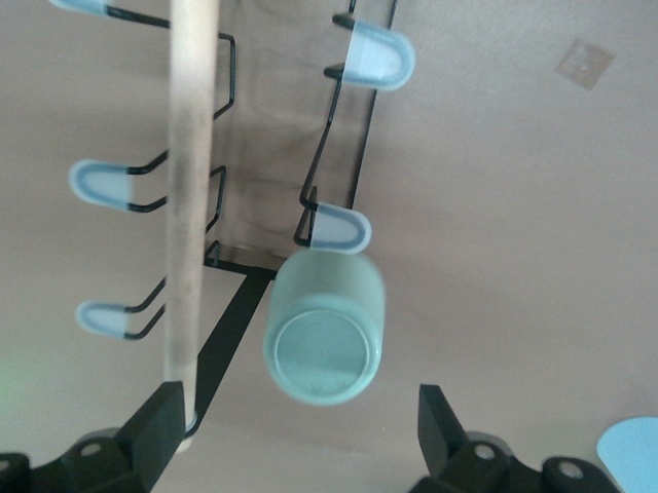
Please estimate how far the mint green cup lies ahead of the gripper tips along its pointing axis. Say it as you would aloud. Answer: Three centimetres.
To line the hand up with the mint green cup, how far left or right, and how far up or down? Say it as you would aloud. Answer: Right by one centimetre, up by three centimetres.
